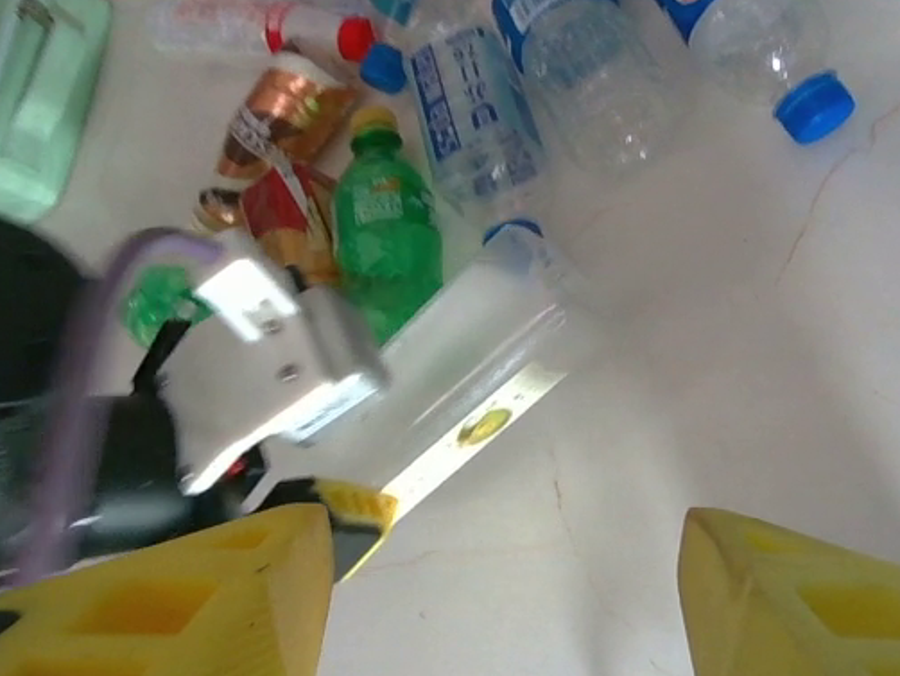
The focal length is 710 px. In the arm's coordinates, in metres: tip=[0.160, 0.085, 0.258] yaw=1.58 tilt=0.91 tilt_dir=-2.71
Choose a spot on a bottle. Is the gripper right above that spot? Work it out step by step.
Bottle: at (753, 27)
Where the gripper would land: (775, 539)
Error right in the image ≈ 0.023 m (measured parallel to the ground, though from here the point appears left of the landing spot)
Error up in the image ≈ 0.218 m
Image right, in the arm's axes = (cos(yaw), sin(yaw)) = (cos(1.58), sin(1.58)) = (-0.009, 1.000)
Image up, in the arm's axes = (-sin(yaw), cos(yaw)) = (-1.000, -0.009)
Move = error right × image right + error up × image up = 0.023 × (-0.009, 1.000) + 0.218 × (-1.000, -0.009) = (-0.218, 0.021) m
Target = tip + move = (0.160, 0.085) + (-0.218, 0.021) = (-0.058, 0.106) m
Distance to move = √((-0.218)² + 0.021²) = 0.219 m
Lined up (within 0.02 m)? 0.219 ≥ 0.02, so no
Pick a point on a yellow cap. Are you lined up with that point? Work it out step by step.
Yellow cap: at (375, 117)
Where the gripper would land: (775, 539)
Error right in the image ≈ -0.198 m
Error up in the image ≈ 0.241 m
Image right, in the arm's axes = (cos(yaw), sin(yaw)) = (cos(1.58), sin(1.58)) = (-0.009, 1.000)
Image up, in the arm's axes = (-sin(yaw), cos(yaw)) = (-1.000, -0.009)
Move = error right × image right + error up × image up = -0.198 × (-0.009, 1.000) + 0.241 × (-1.000, -0.009) = (-0.239, -0.200) m
Target = tip + move = (0.160, 0.085) + (-0.239, -0.200) = (-0.079, -0.115) m
Distance to move = √((-0.239)² + (-0.200)²) = 0.312 m
Lined up (within 0.02 m)? 0.312 ≥ 0.02, so no
